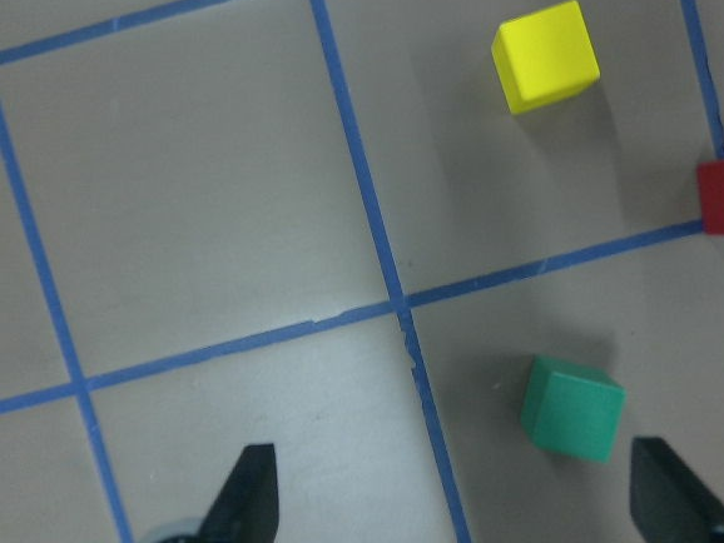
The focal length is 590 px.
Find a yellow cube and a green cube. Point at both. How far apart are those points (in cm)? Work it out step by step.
Yellow cube: pixel (544, 55), depth ≈ 34.8 cm
Green cube: pixel (574, 402), depth ≈ 36.1 cm
Difference in the image plane ≈ 21.1 cm
Depth difference = 36.1 - 34.8 = 1.3 cm
Total distance = sqrt(difference in the image plane^2 + depth difference^2) = sqrt(21.1^2 + 1.3^2) = 21.1 cm
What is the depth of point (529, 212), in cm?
40.3
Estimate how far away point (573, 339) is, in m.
0.412
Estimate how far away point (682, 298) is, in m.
0.408
